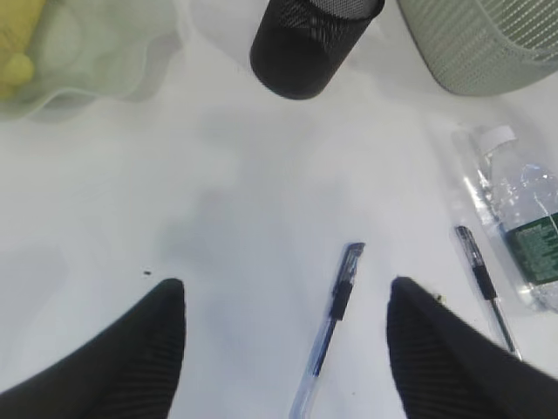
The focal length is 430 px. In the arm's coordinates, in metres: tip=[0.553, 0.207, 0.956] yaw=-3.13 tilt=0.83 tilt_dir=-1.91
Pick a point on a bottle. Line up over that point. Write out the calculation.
Bottle: at (523, 236)
Going straight down, the gripper lands at: (184, 346)
Error right in the image ≈ 0.286 m
Error up in the image ≈ 0.099 m
Image right, in the arm's axes = (cos(yaw), sin(yaw)) = (cos(-3.13), sin(-3.13)) = (-1.000, -0.012)
Image up, in the arm's axes = (-sin(yaw), cos(yaw)) = (0.012, -1.000)
Move = error right × image right + error up × image up = 0.286 × (-1.000, -0.012) + 0.099 × (0.012, -1.000) = (-0.285, -0.102) m
Target = tip + move = (0.553, 0.207) + (-0.285, -0.102) = (0.268, 0.105) m
Length of the move = √((-0.285)² + (-0.102)²) = 0.303 m
Lined up before the move (within 0.02 m)? 0.303 ≥ 0.02, so no
